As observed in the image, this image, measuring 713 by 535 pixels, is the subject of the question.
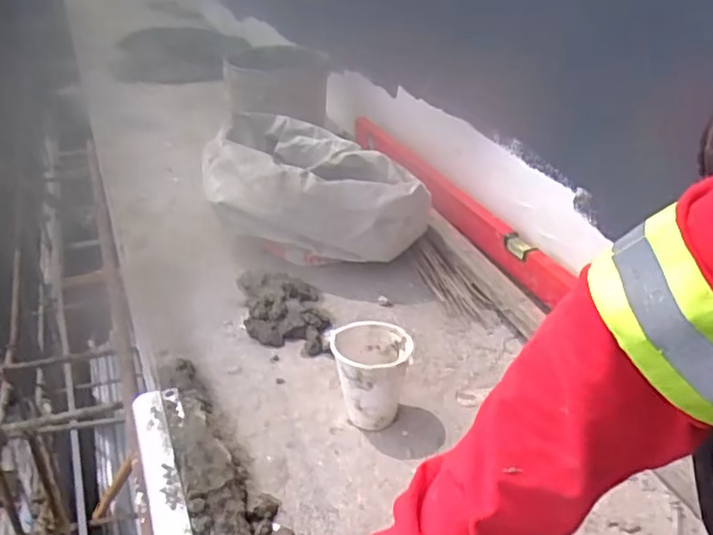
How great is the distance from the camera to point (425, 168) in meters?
0.954

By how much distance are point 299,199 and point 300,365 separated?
22.0cm

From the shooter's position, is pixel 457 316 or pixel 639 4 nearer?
pixel 639 4

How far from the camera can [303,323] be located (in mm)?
763

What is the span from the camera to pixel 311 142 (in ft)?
3.153

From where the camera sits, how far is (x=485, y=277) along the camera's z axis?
80.5 cm

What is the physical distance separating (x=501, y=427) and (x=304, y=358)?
40.9cm

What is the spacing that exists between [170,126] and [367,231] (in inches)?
30.53

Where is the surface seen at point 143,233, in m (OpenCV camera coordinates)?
(-0.336, -0.054, 1.000)

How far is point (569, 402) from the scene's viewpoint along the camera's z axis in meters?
0.322

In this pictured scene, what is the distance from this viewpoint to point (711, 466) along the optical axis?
38.8 cm

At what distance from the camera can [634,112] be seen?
22.27 inches

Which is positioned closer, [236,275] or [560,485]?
[560,485]

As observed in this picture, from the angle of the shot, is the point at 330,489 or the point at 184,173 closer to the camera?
the point at 330,489

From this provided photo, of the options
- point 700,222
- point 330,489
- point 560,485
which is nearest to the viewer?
point 700,222

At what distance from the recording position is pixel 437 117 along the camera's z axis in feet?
3.283

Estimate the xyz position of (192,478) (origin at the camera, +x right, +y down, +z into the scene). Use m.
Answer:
(-0.145, 0.187, 0.560)

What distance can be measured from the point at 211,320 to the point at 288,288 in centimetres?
10.5

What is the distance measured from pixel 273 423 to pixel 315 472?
80 mm

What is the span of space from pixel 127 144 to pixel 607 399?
124.5 cm

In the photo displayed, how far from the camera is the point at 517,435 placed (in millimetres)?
340

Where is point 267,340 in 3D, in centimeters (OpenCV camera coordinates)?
(-10.6, 8.7, 75.2)

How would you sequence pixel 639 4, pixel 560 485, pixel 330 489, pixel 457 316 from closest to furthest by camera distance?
1. pixel 560 485
2. pixel 639 4
3. pixel 330 489
4. pixel 457 316
